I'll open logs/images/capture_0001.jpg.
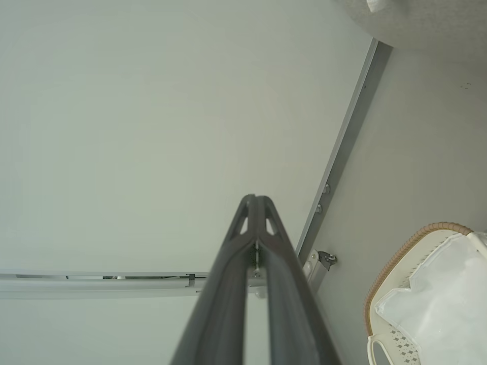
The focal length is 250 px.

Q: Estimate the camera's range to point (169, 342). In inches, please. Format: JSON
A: {"answer_in": 28.5}
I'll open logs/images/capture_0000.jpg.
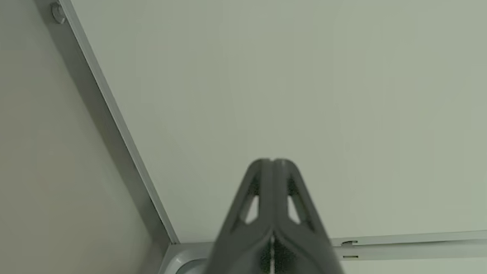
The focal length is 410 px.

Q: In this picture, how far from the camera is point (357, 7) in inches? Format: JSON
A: {"answer_in": 23.7}
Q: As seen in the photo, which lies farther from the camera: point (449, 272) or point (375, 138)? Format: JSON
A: {"answer": "point (449, 272)"}
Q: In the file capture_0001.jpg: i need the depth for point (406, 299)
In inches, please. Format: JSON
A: {"answer_in": 17.6}
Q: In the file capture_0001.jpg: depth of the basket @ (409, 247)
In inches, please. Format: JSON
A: {"answer_in": 15.8}
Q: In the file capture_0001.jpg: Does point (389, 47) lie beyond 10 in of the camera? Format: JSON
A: {"answer": true}
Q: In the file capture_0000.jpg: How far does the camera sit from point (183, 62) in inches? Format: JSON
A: {"answer_in": 27.5}
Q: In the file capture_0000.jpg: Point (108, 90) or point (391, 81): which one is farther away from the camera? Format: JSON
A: {"answer": "point (108, 90)"}
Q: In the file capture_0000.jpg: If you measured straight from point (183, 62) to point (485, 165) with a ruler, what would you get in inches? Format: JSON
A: {"answer_in": 22.4}
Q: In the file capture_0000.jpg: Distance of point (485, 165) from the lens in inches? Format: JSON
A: {"answer_in": 27.8}
